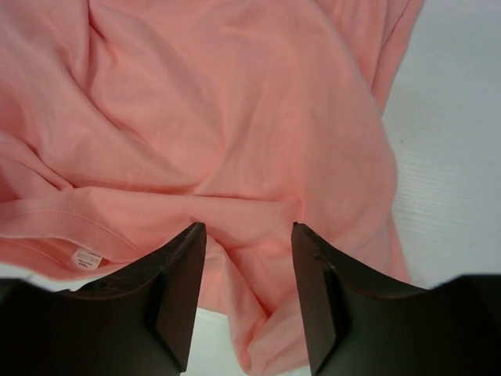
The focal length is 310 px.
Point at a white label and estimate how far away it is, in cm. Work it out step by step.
Pixel: (88, 260)
Opposite edges: (73, 255), (98, 265)
Apparent size = √((98 - 73)² + (265 - 255)²) = 27 px
Actual size ≈ 2.1 cm
Depth = focal length × actual size / apparent size = 310 × 2.1 / 27 = 24.1 cm
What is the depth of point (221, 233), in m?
0.23
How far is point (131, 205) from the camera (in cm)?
23.8
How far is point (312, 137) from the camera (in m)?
0.20
